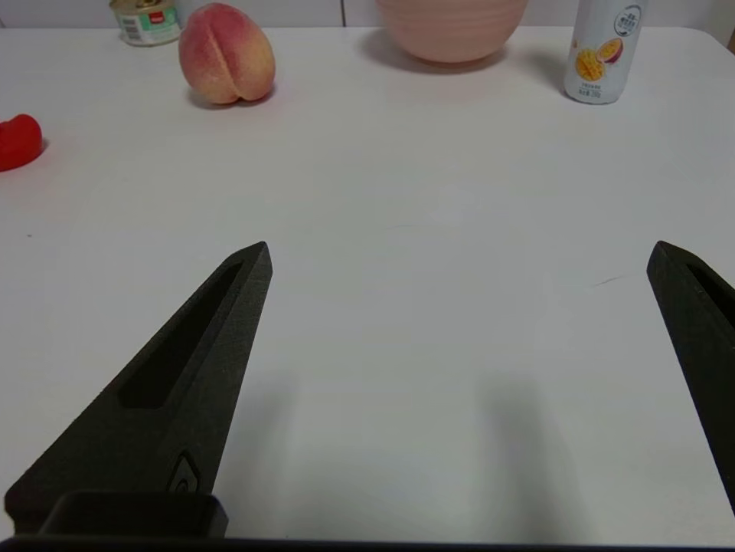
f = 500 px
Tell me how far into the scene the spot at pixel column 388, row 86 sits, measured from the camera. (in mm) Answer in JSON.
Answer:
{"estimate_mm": 454}
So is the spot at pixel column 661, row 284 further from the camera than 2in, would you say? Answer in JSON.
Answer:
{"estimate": true}
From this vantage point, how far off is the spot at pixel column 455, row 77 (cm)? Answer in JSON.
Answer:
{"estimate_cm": 46.1}
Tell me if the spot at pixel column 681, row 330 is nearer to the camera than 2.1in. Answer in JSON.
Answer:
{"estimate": false}
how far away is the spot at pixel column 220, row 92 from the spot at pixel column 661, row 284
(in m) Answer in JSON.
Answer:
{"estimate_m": 0.397}
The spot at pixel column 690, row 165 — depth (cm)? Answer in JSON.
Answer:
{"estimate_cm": 33.1}
